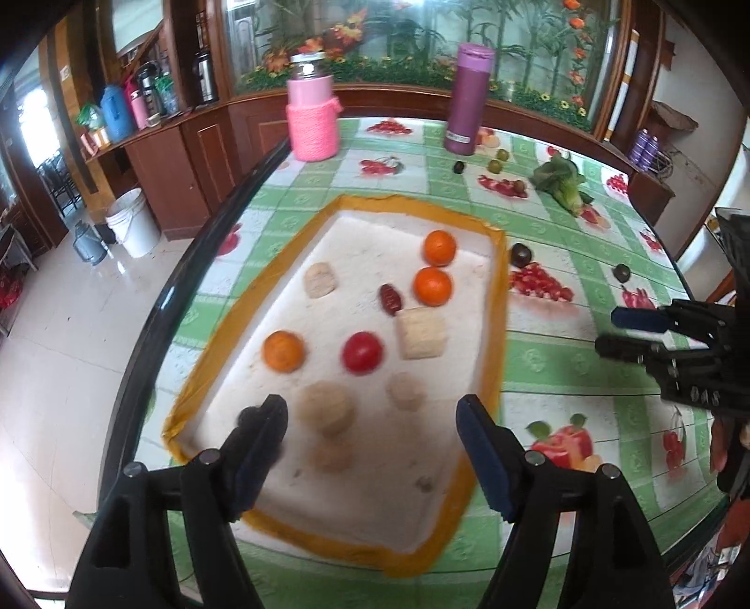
(1) Measuring distance in pixels from the image's bottom edge, which of the leafy green vegetable @ (558, 178) or the dark red date @ (392, 303) is closer?
Solution: The dark red date.
(2) Which would a tape measure from the camera show a bigger reading for, the dark red date @ (392, 303) or the leafy green vegetable @ (558, 178)?
Solution: The leafy green vegetable.
(3) Which of the red fruit @ (363, 350) or the purple bottle @ (475, 93) could the wrist camera touch with a longer straight move?
Solution: The purple bottle.
(4) To shift the view from the red fruit @ (363, 350) toward the dark fruit @ (521, 254), should the camera pan left or right?
Solution: Right.
(5) For a viewer looking at a mirror reflection of this photo, which item sits on the right-hand side, the dark fruit @ (521, 254) or the red fruit @ (363, 350)?
Solution: The red fruit.
(6) Which direction should a lid resting on the dark red date @ (392, 303) be shifted in the image to cover the leafy green vegetable @ (558, 178) instead, right or left?
Solution: Right.
